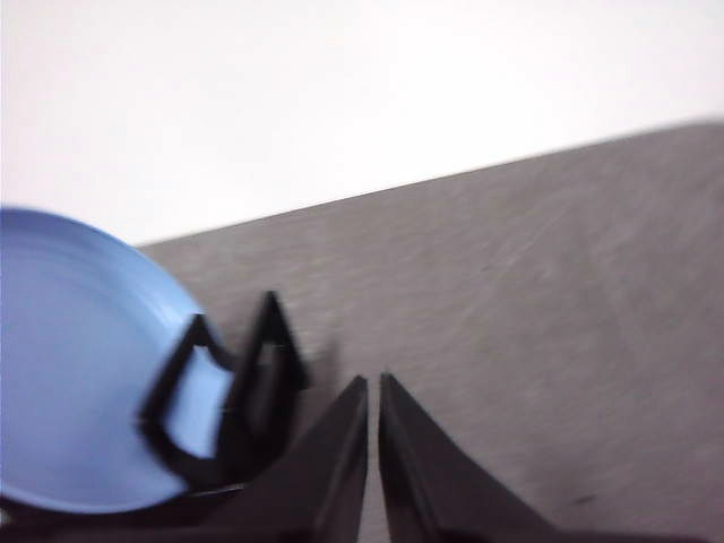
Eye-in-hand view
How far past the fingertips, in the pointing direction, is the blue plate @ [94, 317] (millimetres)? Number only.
197
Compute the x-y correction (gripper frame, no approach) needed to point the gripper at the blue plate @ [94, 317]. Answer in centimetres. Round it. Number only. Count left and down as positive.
[18, 8]
